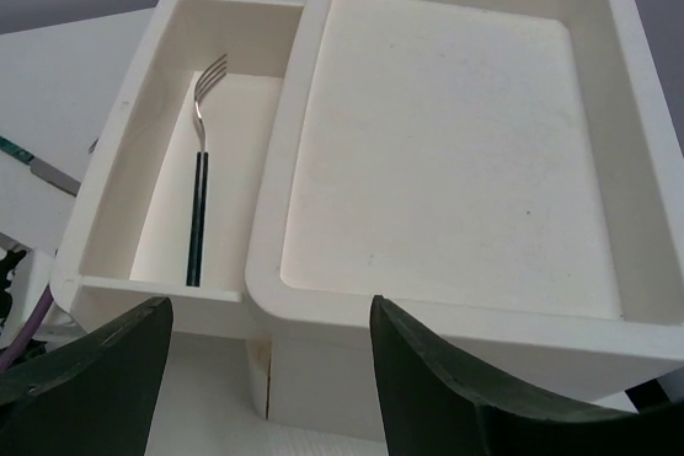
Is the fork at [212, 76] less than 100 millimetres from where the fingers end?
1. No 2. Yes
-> 1. No
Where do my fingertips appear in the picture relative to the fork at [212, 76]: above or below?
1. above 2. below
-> 2. below
